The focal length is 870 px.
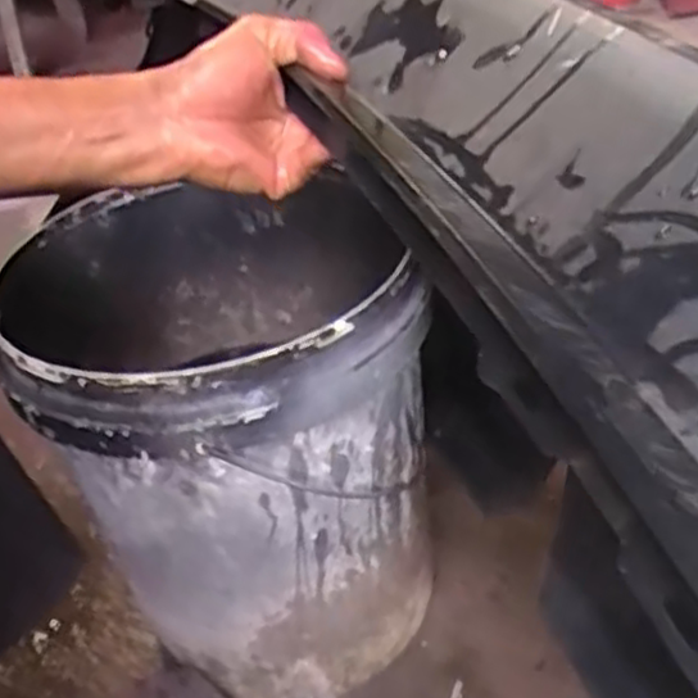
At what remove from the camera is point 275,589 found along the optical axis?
0.628 metres

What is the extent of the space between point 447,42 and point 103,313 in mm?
371

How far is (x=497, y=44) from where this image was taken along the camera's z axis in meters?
0.437

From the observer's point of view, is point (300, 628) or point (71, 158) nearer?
point (71, 158)

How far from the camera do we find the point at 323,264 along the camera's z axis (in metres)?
0.780

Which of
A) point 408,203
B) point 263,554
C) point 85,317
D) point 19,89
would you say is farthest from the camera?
point 85,317

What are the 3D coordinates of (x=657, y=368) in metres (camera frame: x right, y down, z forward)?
(0.100, 0.006, 0.279)

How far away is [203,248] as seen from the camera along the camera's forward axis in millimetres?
791

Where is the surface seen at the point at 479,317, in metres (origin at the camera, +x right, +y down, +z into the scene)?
(0.046, -0.011, 0.309)

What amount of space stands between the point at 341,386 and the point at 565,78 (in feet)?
0.759

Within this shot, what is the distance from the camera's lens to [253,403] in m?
0.522

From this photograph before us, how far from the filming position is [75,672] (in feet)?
2.584

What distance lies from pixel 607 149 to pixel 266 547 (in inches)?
14.77

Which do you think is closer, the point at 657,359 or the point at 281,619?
the point at 657,359

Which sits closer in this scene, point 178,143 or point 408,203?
point 408,203

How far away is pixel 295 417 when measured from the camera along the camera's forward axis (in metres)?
0.531

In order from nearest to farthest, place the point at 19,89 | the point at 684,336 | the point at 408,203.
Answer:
the point at 684,336 → the point at 408,203 → the point at 19,89

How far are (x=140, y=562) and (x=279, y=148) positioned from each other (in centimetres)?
32.9

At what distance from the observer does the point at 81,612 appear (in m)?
0.838

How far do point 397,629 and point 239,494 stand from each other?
0.245 m

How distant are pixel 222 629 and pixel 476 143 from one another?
0.432 meters

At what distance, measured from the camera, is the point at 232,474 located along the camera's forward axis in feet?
1.843

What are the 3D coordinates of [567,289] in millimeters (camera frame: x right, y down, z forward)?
(81, -22, 321)
